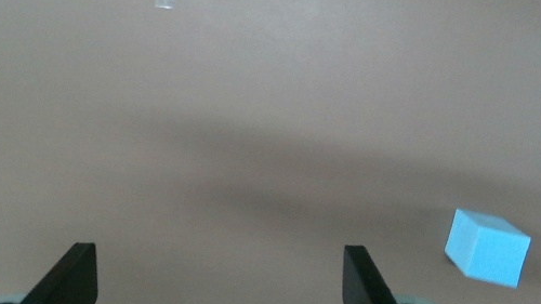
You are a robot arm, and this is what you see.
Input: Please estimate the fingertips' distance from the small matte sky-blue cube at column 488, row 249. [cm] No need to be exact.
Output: About 45 centimetres.
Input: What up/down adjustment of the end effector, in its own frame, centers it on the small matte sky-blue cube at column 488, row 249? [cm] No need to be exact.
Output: 15 centimetres down.
